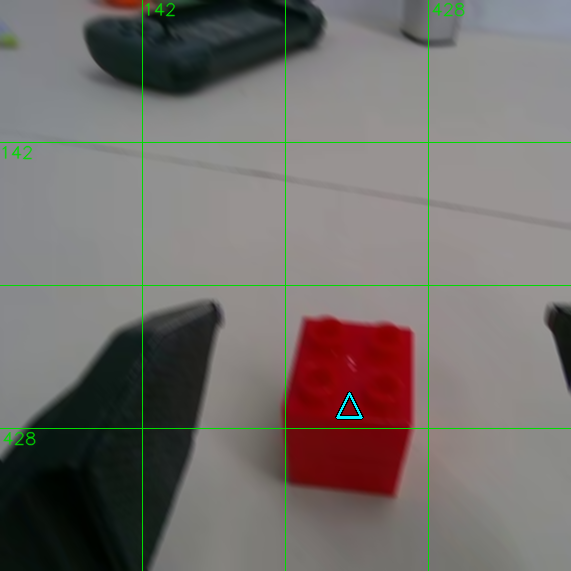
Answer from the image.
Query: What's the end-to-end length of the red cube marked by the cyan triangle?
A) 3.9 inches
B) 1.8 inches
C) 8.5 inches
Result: B
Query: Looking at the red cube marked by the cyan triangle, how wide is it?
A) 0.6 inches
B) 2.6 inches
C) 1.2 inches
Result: C
